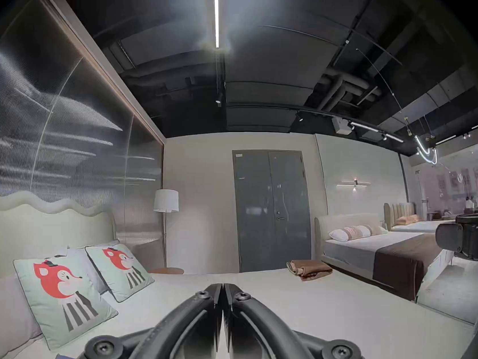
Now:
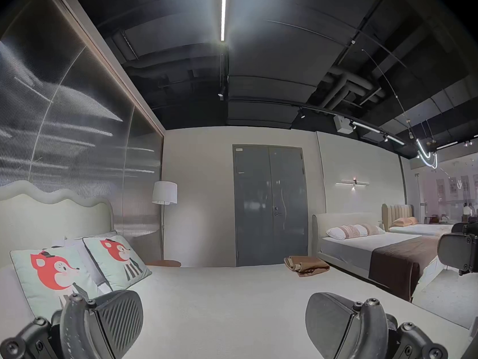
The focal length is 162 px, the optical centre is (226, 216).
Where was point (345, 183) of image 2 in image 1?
[346, 184]
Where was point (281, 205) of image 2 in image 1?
[283, 209]
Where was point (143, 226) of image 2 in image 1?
[145, 234]
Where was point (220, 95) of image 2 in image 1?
[218, 101]
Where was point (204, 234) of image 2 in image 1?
[207, 241]
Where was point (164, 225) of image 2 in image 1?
[166, 233]
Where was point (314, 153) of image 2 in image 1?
[314, 156]
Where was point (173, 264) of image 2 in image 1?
[176, 271]
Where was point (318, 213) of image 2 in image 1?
[320, 216]
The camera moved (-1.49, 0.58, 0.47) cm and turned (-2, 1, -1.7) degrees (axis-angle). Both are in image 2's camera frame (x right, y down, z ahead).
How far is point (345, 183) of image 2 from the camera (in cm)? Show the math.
Match in image 1: (346, 184)
Lens distortion: too large to triangulate
Estimated depth ≈ 293.0 cm
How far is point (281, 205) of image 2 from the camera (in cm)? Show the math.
Match in image 1: (283, 209)
Lens distortion: small
With the camera's turn undone = (283, 209) rotated by (2, -1, 1.7) degrees = (280, 205)
Shift in x = 280 - 281 = -1 px, too small to triangulate
Estimated depth ≈ 295.0 cm
